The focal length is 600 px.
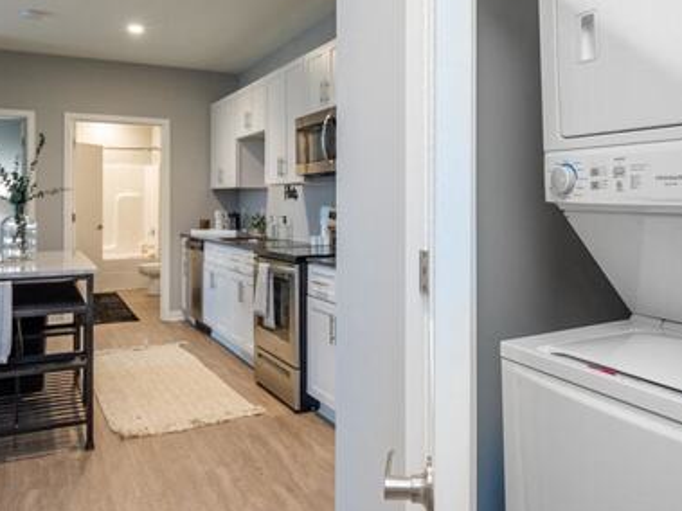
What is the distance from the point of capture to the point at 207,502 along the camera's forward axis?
8.41ft

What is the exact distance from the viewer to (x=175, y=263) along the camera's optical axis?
6.48 metres

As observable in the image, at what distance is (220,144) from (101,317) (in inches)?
87.9

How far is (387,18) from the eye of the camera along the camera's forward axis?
1382mm

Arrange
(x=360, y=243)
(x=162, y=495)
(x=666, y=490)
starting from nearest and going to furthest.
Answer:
1. (x=666, y=490)
2. (x=360, y=243)
3. (x=162, y=495)

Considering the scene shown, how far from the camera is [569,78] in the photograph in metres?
1.23

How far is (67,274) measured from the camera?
9.92 ft

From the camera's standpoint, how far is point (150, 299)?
7842 millimetres

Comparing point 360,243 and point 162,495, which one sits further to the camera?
point 162,495

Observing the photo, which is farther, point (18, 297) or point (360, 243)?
point (18, 297)

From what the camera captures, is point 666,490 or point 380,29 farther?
point 380,29

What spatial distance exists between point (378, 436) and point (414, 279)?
0.56 meters

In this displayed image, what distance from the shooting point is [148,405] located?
12.2 ft

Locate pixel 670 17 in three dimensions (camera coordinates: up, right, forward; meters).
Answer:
(0.42, 0.58, 1.01)

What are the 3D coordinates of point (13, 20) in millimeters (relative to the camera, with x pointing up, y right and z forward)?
(1833, -2540, 4784)

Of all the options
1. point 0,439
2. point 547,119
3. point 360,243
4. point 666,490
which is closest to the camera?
point 666,490

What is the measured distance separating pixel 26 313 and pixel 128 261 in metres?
5.81

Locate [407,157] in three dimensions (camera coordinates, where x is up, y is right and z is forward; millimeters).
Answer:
(194, 133, 1182)

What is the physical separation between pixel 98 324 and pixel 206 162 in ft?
6.53

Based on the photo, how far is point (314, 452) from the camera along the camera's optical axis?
119 inches

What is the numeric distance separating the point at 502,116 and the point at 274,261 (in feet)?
7.54

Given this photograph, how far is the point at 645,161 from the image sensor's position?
108 centimetres

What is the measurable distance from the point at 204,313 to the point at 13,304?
256cm
